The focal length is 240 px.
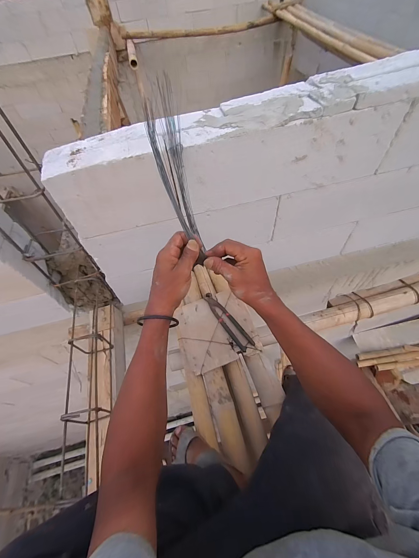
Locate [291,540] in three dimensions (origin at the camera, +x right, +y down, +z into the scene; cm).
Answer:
(10.9, 34.8, 32.3)

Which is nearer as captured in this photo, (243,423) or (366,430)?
(366,430)

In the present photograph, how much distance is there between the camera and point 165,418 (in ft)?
1.150

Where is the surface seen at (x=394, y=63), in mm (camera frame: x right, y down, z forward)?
(467, -544, 611)

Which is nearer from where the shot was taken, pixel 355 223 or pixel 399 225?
pixel 355 223

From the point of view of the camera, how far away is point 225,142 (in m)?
0.564

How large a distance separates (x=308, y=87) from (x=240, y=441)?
0.903 meters

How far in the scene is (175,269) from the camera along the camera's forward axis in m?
0.341

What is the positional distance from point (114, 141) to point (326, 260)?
0.972 m

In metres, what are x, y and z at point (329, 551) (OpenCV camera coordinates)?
(0.133, 0.303, 0.270)

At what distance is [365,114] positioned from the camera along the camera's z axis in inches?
23.12

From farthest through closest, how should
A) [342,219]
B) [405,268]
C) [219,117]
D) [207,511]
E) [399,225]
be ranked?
1. [405,268]
2. [399,225]
3. [342,219]
4. [219,117]
5. [207,511]

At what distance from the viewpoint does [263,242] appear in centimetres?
89.9

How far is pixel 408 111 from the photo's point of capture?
60.5cm

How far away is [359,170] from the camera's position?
72.0cm

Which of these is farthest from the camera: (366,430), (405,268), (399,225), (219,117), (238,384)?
(405,268)

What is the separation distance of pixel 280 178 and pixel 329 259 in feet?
1.969

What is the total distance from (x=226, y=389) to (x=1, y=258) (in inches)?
29.18

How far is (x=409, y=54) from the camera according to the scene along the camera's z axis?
2.045ft

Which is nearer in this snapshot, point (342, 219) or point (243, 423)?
point (243, 423)

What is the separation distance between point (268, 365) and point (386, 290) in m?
0.576

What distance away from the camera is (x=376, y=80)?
0.571 m

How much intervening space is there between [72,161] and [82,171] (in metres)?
0.046
